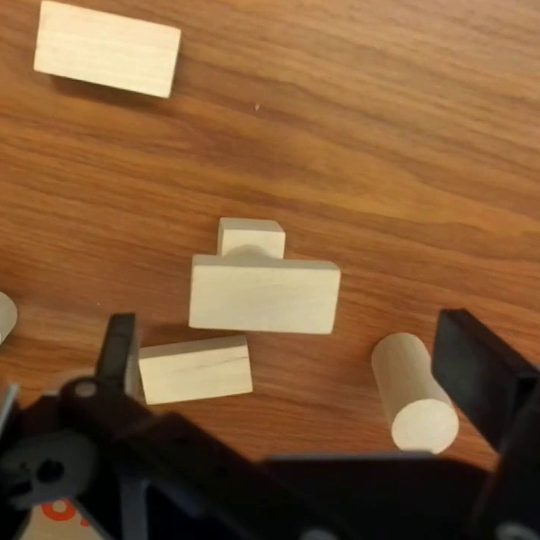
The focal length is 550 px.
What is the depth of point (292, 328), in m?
0.24
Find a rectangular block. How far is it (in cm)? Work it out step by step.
Position in the image: (107, 49)
Edges: (38, 35), (175, 63)
Span in the image = sqrt((175 - 38)^2 + (63 - 35)^2) = 140 px
True span: about 6.2 cm
Depth = focal length * true span / span in the image = 550 * 6.2 / 140 = 24.4 cm
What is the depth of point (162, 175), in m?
0.29
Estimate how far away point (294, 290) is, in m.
0.23
